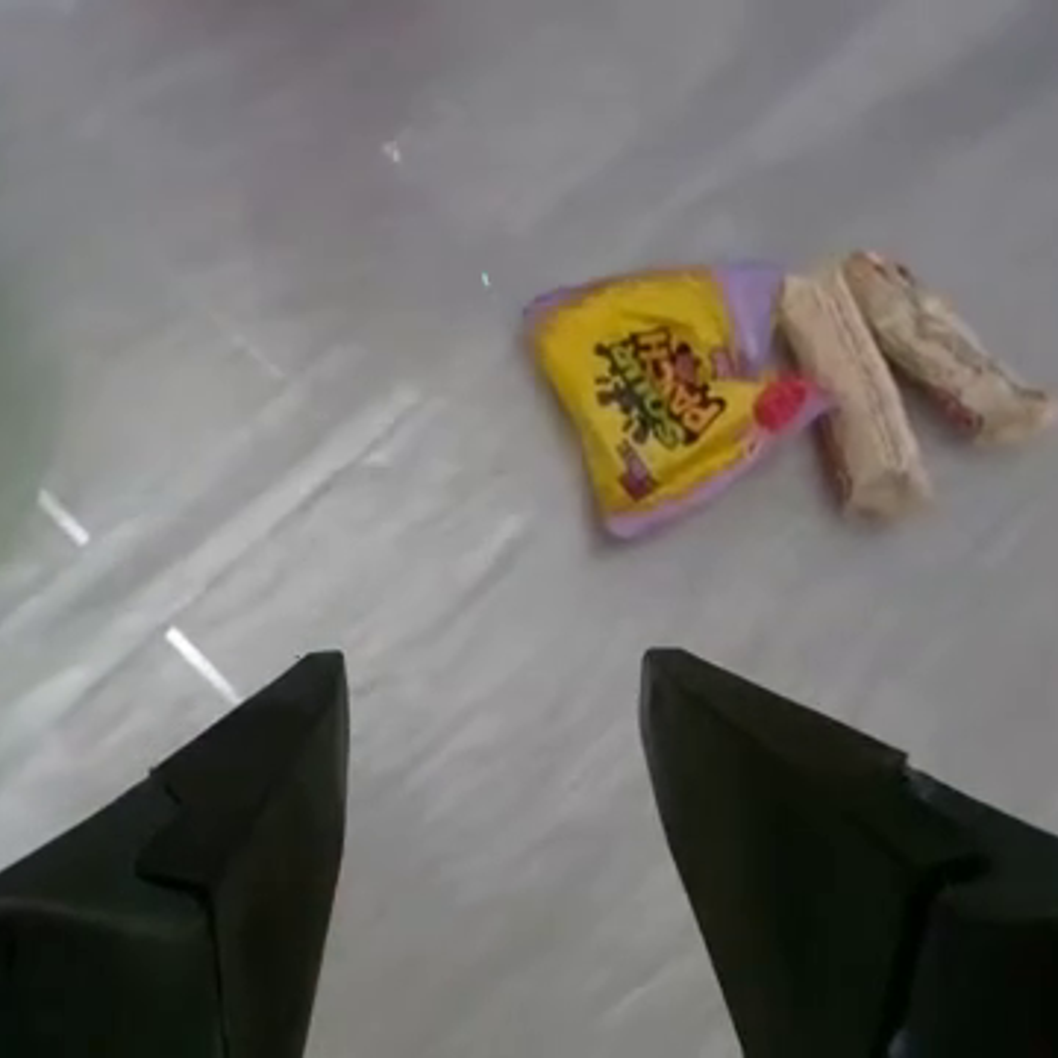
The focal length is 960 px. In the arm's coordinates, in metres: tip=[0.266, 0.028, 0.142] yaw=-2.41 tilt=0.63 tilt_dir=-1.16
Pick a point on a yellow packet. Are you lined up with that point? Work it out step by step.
Yellow packet: at (659, 412)
Spot straight below the gripper: (316, 745)
Offset right in the image ≈ 0.093 m
Offset up in the image ≈ 0.092 m
Image right, in the arm's axes = (cos(yaw), sin(yaw)) = (cos(-2.41), sin(-2.41)) = (-0.744, -0.668)
Image up, in the arm's axes = (-sin(yaw), cos(yaw)) = (0.668, -0.744)
Move = offset right × image right + offset up × image up = 0.093 × (-0.744, -0.668) + 0.092 × (0.668, -0.744) = (-0.008, -0.131) m
Target = tip + move = (0.266, 0.028) + (-0.008, -0.131) = (0.258, -0.103) m
Length of the move = √((-0.008)² + (-0.131)²) = 0.131 m
Lined up (within 0.02 m)? 0.131 ≥ 0.02, so no
